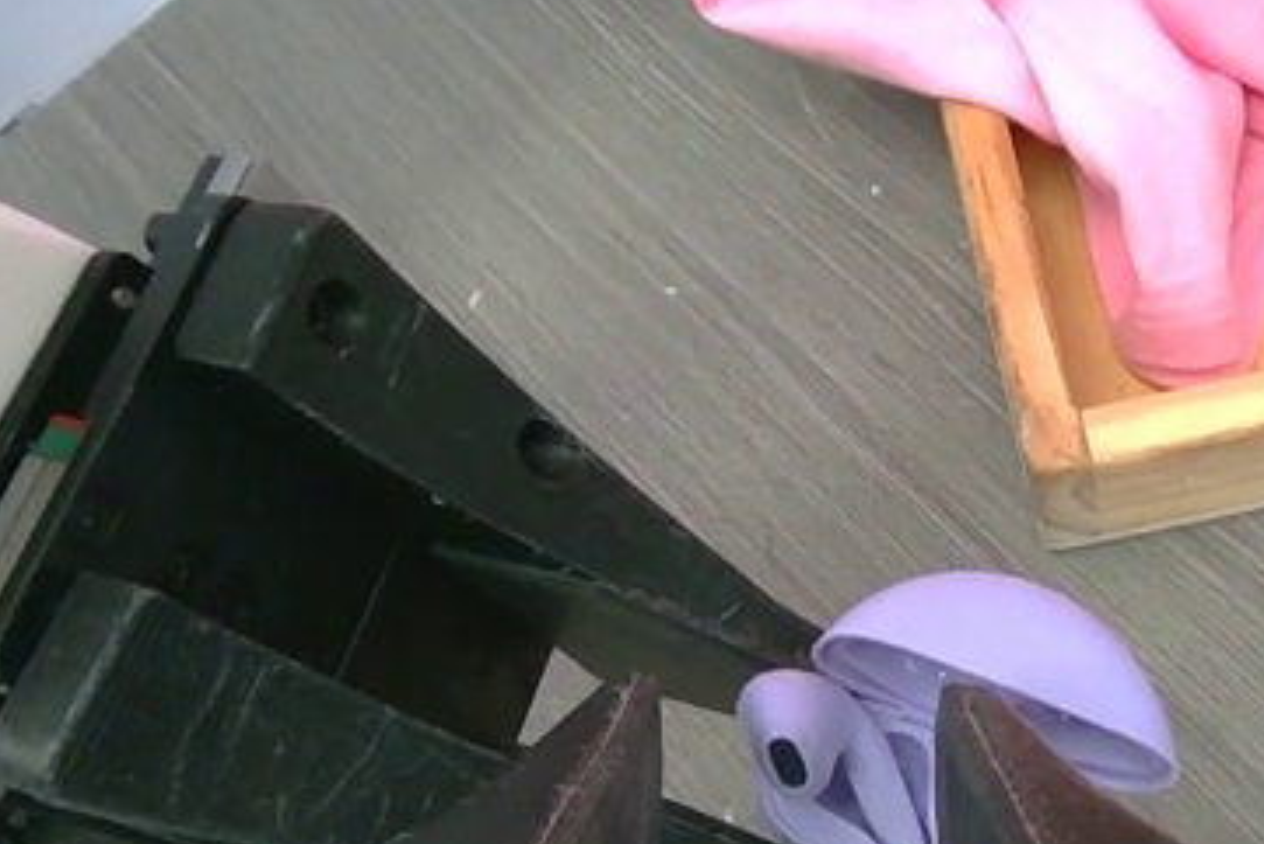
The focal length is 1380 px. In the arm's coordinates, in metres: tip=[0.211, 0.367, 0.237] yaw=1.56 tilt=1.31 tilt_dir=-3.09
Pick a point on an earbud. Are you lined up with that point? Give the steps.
Earbud: pixel (821, 751)
Going straight down, the gripper lands at: (834, 763)
Error right in the image ≈ -0.002 m
Error up in the image ≈ 0.001 m
Image right, in the arm's axes = (cos(yaw), sin(yaw)) = (cos(1.56), sin(1.56)) = (0.011, 1.000)
Image up, in the arm's axes = (-sin(yaw), cos(yaw)) = (-1.000, 0.011)
Move = error right · image right + error up · image up = -0.002 · (0.011, 1.000) + 0.001 · (-1.000, 0.011) = (-0.001, -0.002) m
Target = tip + move = (0.211, 0.367) + (-0.001, -0.002) = (0.210, 0.365) m
Distance to move = √((-0.001)² + (-0.002)²) = 0.002 m
Lined up (within 0.02 m)? 0.002 < 0.02, so yes
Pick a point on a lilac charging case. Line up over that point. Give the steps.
Lilac charging case: pixel (999, 635)
Going straight down, the gripper lands at: (834, 763)
Error right in the image ≈ 0.021 m
Error up in the image ≈ 0.012 m
Image right, in the arm's axes = (cos(yaw), sin(yaw)) = (cos(1.56), sin(1.56)) = (0.011, 1.000)
Image up, in the arm's axes = (-sin(yaw), cos(yaw)) = (-1.000, 0.011)
Move = error right · image right + error up · image up = 0.021 · (0.011, 1.000) + 0.012 · (-1.000, 0.011) = (-0.012, 0.021) m
Target = tip + move = (0.211, 0.367) + (-0.012, 0.021) = (0.199, 0.388) m
Distance to move = √((-0.012)² + 0.021²) = 0.024 m
Already lined up (within 0.02 m)? 0.024 ≥ 0.02, so no
